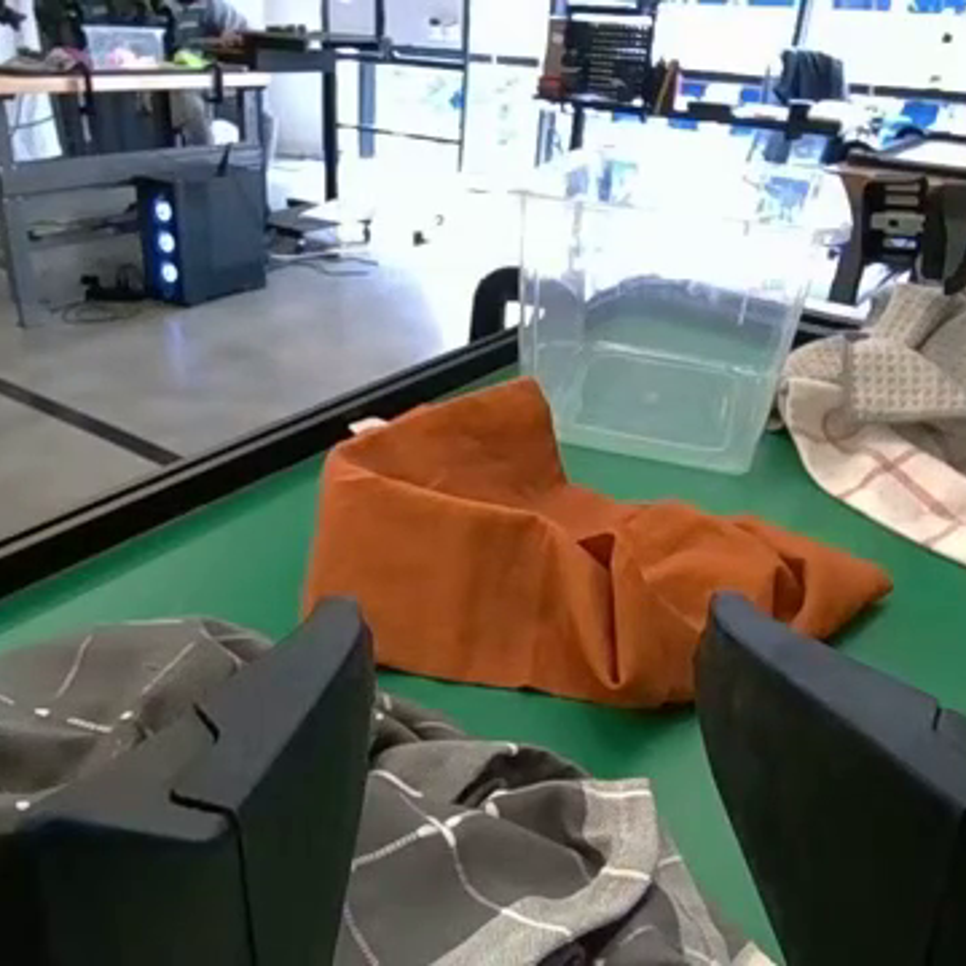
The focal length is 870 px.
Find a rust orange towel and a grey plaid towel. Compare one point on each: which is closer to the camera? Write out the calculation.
Rust orange towel: pixel (535, 586), depth ≈ 34.1 cm
Grey plaid towel: pixel (516, 862), depth ≈ 22.9 cm
Compare the depths: 22.9 < 34.1
Closer: grey plaid towel
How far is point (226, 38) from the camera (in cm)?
345.8
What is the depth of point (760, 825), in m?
0.087
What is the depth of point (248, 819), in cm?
6.0
